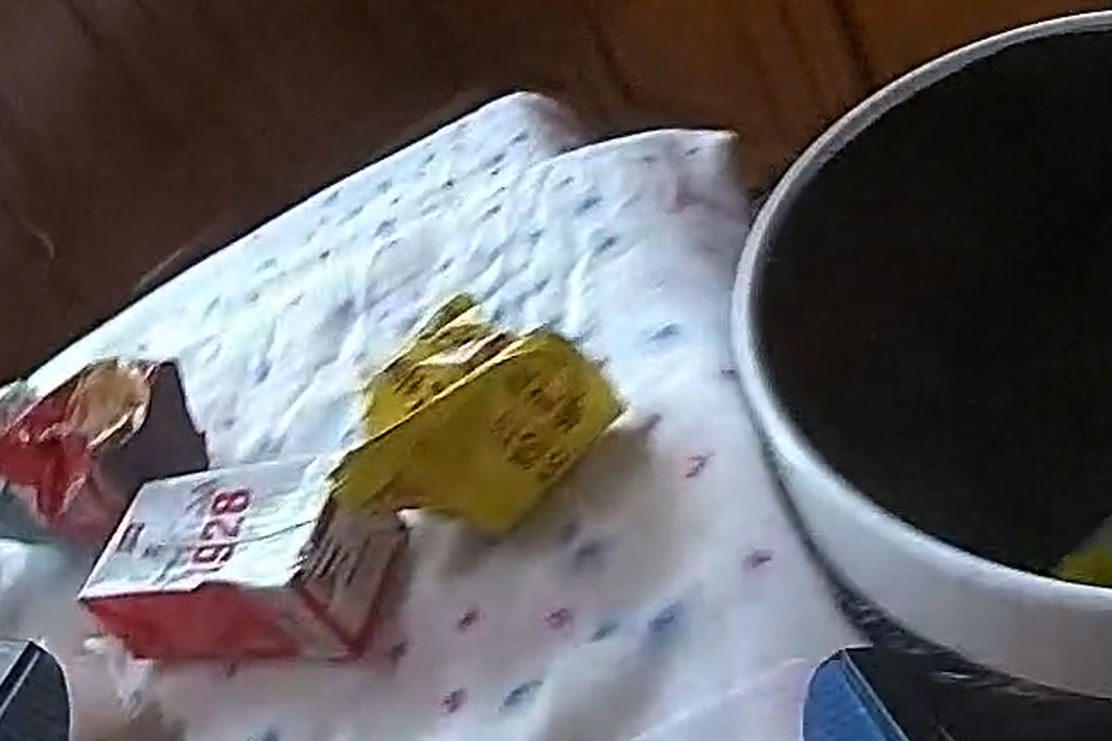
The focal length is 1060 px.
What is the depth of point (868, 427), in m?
0.26
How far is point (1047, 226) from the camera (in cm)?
27.6
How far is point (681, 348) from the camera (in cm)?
27.8
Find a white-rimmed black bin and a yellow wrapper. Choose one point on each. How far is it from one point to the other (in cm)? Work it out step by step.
White-rimmed black bin: pixel (1078, 260), depth: about 27.8 cm
Yellow wrapper: pixel (476, 415), depth: about 25.3 cm
Difference in the image plane: about 19.1 cm
Depth difference = 27.8 - 25.3 = 2.5 cm
Total distance = sqrt(difference in the image plane^2 + depth difference^2) = sqrt(19.1^2 + 2.5^2) = 19.3 cm
